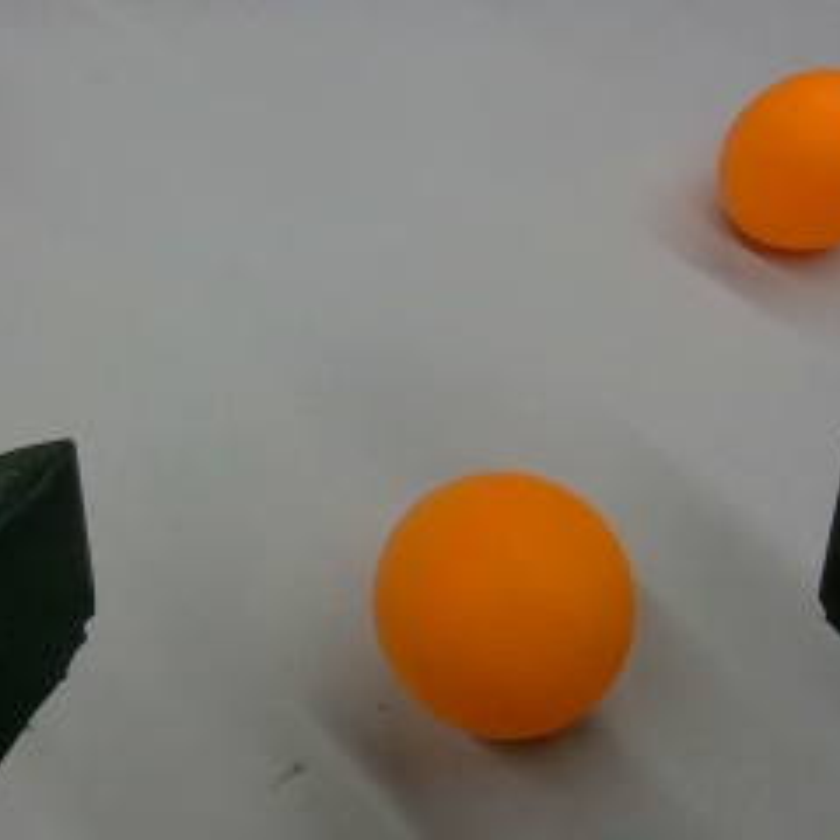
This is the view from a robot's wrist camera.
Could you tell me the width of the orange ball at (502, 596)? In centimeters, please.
3.8 cm
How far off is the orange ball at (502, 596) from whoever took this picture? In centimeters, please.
10.2 cm
